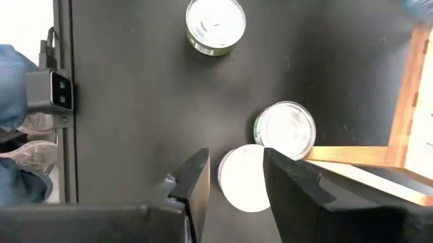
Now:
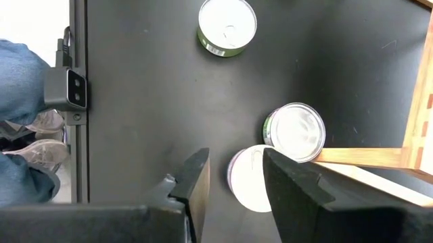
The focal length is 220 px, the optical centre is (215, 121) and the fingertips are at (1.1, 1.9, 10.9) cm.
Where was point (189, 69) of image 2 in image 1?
[178, 69]
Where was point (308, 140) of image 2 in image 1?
[299, 139]
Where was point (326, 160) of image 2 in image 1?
[317, 158]
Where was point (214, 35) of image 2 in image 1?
[201, 34]
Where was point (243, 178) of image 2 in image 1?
[233, 178]
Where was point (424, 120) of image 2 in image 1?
[409, 118]
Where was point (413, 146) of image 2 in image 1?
[399, 145]
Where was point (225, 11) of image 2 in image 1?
[213, 10]
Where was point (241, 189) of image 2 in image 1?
[232, 189]
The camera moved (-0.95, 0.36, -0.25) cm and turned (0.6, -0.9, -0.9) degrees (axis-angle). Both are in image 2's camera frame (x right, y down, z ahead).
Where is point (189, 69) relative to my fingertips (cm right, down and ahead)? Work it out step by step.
Same point in image 1: (178, 69)
Lens distortion: small
Without the rotation = (178, 69) rotated by (-0.6, 0.9, 0.9) degrees = (182, 71)
Shift in x = 182 − 189 = -7 px, too small to triangulate
Depth ≈ 33.0 cm
Right of the camera = (x − centre x) × depth ÷ focal length = (189 − 215) × 33.0 ÷ 220 = -3.9 cm
Down from the camera = (y − centre y) × depth ÷ focal length = (69 − 121) × 33.0 ÷ 220 = -7.8 cm
From the fingertips = (right, down, depth) − fingertips = (-3.9, -7.8, 33.0) − (1.1, 1.9, 10.9) = (-5.0, -9.7, 22.1) cm
Between the fingers? no
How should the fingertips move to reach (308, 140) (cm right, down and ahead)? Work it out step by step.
Same point in image 1: (299, 139)
Lens distortion: small
Without the rotation = (299, 139) rotated by (-0.6, 0.9, 0.9) degrees = (303, 143)
Shift in x = 303 − 308 = -5 px, too small to triangulate
Depth ≈ 31.0 cm
Right of the camera ≈ 13.3 cm
Down from the camera ≈ 2.8 cm
From the fingertips = (right, down, depth) − fingertips = (13.3, 2.8, 31.0) − (1.1, 1.9, 10.9) = (12.2, 0.9, 20.1) cm
Between the fingers? no
